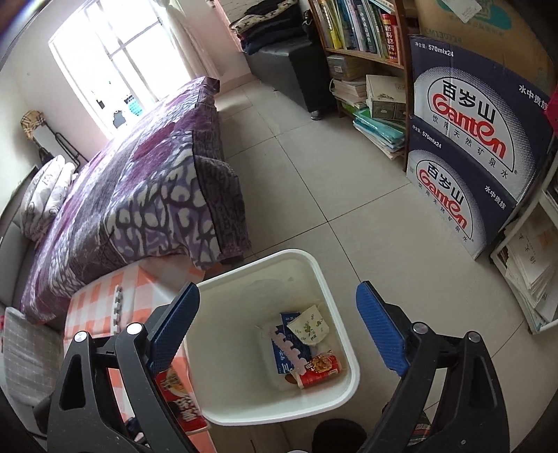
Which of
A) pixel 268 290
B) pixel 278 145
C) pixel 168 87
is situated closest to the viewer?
pixel 268 290

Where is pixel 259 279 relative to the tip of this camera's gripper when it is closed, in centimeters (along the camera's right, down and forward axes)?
(-3.2, 4.5, 20.1)

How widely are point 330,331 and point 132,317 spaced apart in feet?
1.369

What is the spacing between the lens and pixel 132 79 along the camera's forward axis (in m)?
1.471

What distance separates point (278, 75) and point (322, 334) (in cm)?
121.9

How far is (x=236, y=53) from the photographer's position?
1.598m

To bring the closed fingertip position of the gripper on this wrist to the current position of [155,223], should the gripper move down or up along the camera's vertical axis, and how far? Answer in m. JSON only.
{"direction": "up", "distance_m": 0.044}

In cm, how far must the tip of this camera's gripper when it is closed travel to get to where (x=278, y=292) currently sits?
26.3

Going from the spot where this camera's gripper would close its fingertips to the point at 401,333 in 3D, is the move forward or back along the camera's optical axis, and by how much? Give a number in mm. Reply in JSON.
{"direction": "back", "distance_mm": 65}

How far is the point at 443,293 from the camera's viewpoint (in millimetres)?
396

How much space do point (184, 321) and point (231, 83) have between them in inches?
93.14

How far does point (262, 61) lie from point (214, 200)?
120.4cm

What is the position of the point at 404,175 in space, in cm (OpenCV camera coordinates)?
(42.4, -17.8, 62.7)

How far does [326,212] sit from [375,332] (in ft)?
1.907

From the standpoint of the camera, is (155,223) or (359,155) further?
(359,155)

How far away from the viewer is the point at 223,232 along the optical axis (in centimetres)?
45.1

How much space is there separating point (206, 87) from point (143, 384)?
4.099ft

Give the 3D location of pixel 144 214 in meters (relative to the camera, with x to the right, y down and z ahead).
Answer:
(-0.285, -0.028, 0.393)

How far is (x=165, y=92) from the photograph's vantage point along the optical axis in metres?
1.756

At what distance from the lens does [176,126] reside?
0.548m

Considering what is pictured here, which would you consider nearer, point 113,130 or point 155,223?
point 155,223

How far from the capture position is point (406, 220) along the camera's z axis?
0.541 metres

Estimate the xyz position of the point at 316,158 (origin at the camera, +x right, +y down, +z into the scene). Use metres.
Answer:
(0.145, -0.271, 0.805)

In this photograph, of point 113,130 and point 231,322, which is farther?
point 113,130

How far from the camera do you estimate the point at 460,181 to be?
0.364 meters

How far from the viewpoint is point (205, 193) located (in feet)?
1.394

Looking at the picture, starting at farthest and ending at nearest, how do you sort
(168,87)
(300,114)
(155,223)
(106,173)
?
(168,87), (300,114), (106,173), (155,223)
